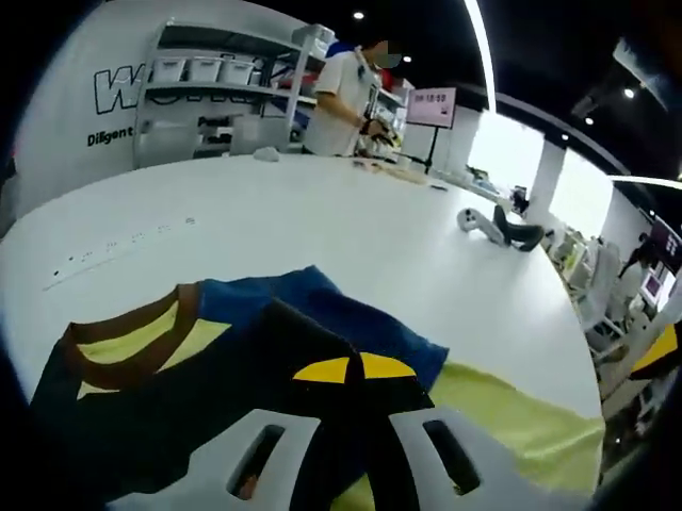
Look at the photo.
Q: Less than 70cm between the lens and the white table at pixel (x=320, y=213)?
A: Yes
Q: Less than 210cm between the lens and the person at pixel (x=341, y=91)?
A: Yes
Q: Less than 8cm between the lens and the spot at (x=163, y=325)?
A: No
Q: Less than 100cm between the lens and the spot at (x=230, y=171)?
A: Yes
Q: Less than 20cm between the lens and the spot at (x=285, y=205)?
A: No
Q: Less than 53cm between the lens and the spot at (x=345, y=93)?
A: No
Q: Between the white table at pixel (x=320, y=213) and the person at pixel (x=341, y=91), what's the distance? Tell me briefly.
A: Approximately 97.7cm.
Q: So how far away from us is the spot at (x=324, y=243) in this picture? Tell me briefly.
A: The spot at (x=324, y=243) sits about 27.9cm away.
